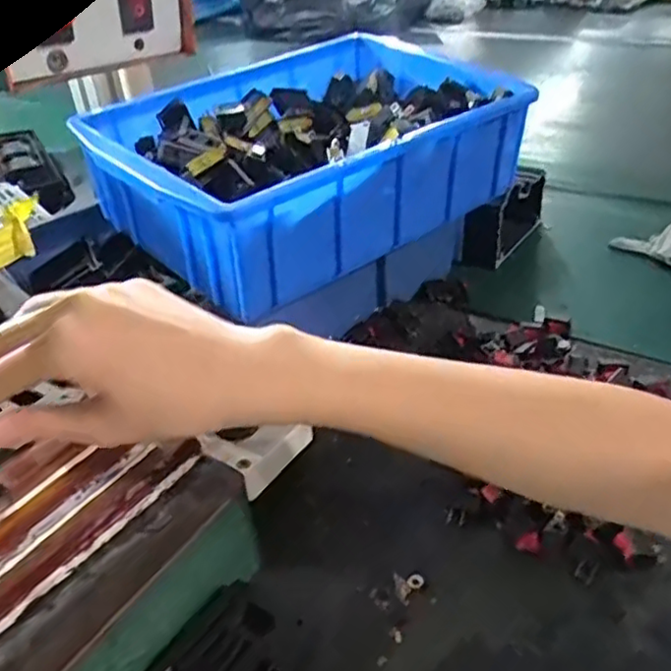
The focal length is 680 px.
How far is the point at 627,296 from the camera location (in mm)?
584

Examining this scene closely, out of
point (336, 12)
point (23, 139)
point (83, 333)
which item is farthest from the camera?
point (336, 12)

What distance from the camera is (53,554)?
12.21 inches

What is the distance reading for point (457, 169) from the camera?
48.9 centimetres

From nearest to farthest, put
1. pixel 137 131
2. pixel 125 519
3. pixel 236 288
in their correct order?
pixel 125 519
pixel 236 288
pixel 137 131

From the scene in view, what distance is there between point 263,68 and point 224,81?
0.040 m

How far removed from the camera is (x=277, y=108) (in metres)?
0.565

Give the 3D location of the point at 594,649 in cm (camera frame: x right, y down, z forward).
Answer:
(13.0, 15.8, 33.9)

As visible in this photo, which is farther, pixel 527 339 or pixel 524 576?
pixel 527 339

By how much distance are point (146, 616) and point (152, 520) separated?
46 millimetres

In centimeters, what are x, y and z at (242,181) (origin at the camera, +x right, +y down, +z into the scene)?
(-6.0, -9.9, 43.3)

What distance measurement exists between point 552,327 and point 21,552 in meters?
0.409

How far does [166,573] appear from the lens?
0.328m

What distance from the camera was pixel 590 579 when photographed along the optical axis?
366 mm

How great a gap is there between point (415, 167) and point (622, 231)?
319 mm

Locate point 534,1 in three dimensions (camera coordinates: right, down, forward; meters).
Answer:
(0.454, -0.761, 1.539)

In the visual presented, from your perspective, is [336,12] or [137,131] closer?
[137,131]

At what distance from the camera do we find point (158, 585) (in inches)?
12.75

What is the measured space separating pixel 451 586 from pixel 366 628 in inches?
2.03

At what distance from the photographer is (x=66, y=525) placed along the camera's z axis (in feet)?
1.058

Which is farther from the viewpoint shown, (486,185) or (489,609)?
(486,185)

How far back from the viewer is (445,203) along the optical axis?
505 millimetres
